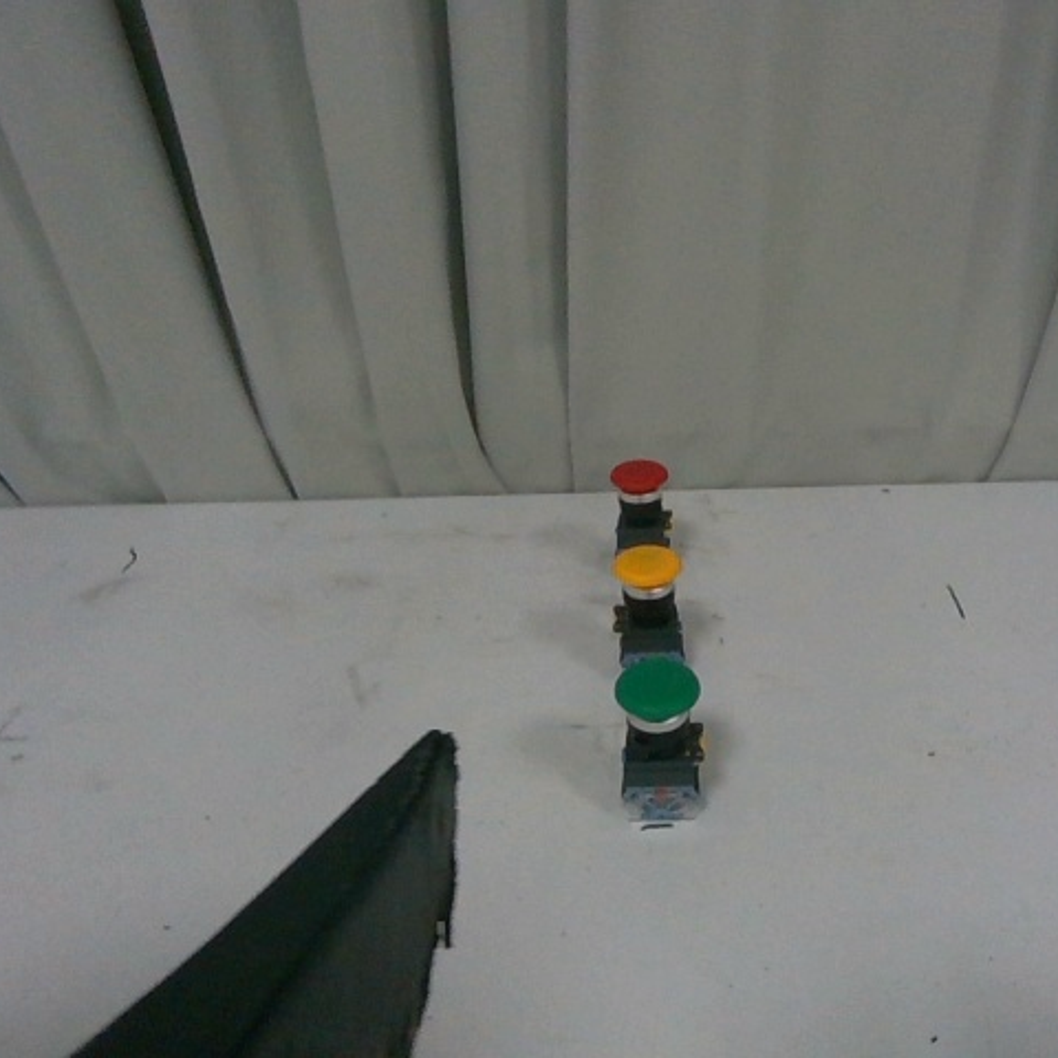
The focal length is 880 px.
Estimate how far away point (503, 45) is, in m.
0.517
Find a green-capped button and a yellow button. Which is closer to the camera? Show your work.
Green-capped button: pixel (655, 688), depth ~ 39.2 cm
Yellow button: pixel (646, 567), depth ~ 48.3 cm
Comparison: 39.2 < 48.3
Answer: green-capped button
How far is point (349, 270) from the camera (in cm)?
59.1
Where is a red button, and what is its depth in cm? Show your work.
Location: (642, 474)
Edge pixels: (611, 477), (666, 477)
Size in the image = 666 - 611 = 55 px
Physical size ~ 3.6 cm
Depth = focal length * physical size / size in the image = 880 * 3.6 / 55 = 57.6 cm
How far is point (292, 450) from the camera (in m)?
0.686
